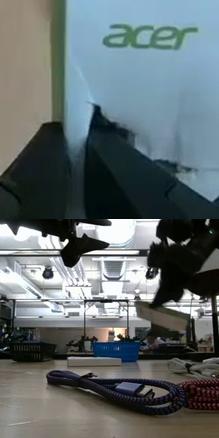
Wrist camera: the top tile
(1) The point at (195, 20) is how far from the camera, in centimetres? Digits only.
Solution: 10.3
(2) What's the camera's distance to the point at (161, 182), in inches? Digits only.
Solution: 3.1
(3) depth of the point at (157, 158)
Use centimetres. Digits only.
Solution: 10.4
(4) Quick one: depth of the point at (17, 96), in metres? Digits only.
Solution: 0.238
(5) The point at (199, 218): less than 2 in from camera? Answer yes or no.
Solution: No
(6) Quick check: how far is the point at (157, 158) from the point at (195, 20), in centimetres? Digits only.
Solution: 3.1
